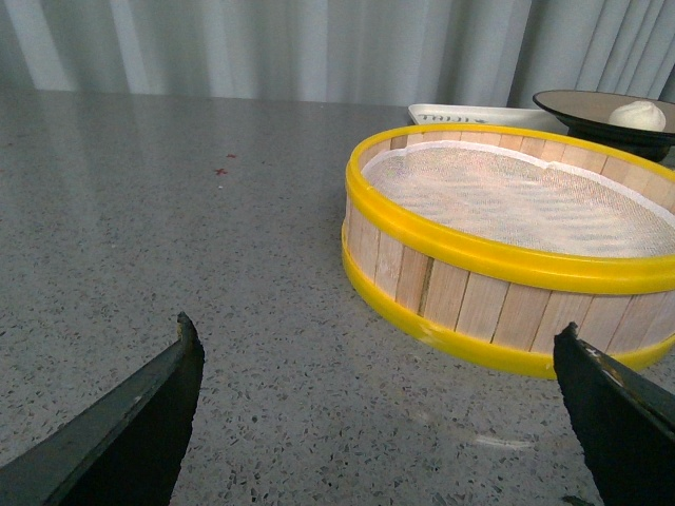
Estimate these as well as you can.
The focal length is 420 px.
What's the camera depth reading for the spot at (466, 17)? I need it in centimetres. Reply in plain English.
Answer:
The camera sees the spot at (466, 17) at a depth of 66.0 centimetres.
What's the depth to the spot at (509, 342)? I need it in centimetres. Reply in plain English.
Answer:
The spot at (509, 342) lies at roughly 20.0 centimetres from the camera.
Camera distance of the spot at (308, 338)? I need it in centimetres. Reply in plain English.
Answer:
The camera depth at the spot at (308, 338) is 22.4 centimetres.
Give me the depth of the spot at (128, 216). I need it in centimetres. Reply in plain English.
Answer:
The spot at (128, 216) lies at roughly 33.2 centimetres from the camera.
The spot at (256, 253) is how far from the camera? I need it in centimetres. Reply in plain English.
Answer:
The spot at (256, 253) is at a depth of 29.3 centimetres.
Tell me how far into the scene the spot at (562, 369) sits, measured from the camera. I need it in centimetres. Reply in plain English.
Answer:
The distance from the camera to the spot at (562, 369) is 9.6 centimetres.
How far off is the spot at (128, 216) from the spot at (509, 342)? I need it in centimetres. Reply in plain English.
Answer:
Measured point to point, the spot at (509, 342) and the spot at (128, 216) are 29.0 centimetres apart.
